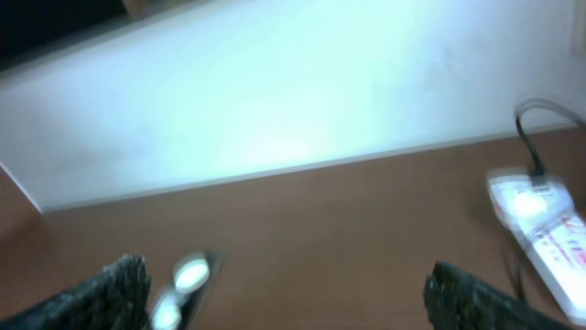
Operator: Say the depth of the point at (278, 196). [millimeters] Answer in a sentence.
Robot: The point at (278, 196) sits 601 millimeters from the camera.
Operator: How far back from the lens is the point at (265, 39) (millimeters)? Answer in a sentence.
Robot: From the viewpoint of this photo, the point at (265, 39) is 585 millimeters away.
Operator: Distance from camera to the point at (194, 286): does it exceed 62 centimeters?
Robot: No
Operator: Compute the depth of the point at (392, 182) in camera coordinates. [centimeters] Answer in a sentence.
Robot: From the viewpoint of this photo, the point at (392, 182) is 53.5 centimeters away.
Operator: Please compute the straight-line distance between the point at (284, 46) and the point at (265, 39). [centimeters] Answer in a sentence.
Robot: Going straight from the point at (284, 46) to the point at (265, 39) covers 3.8 centimeters.
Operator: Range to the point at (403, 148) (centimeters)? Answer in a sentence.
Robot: From the lens, the point at (403, 148) is about 63.3 centimeters away.
